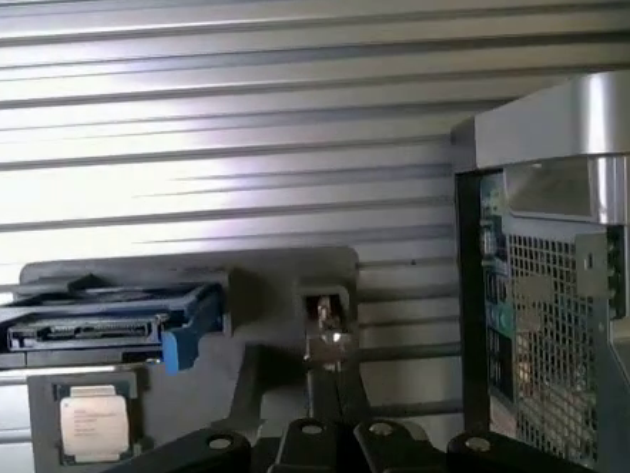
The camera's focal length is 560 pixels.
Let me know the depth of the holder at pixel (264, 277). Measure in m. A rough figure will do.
0.37 metres from the camera.
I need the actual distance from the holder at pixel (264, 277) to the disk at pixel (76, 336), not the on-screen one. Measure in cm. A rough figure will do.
Estimated: 16 centimetres.
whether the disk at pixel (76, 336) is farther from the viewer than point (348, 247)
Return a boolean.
False
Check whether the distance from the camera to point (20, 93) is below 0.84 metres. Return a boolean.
True
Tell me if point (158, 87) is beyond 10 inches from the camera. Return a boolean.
True
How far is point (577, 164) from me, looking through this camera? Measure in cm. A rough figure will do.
It's about 23 centimetres away.
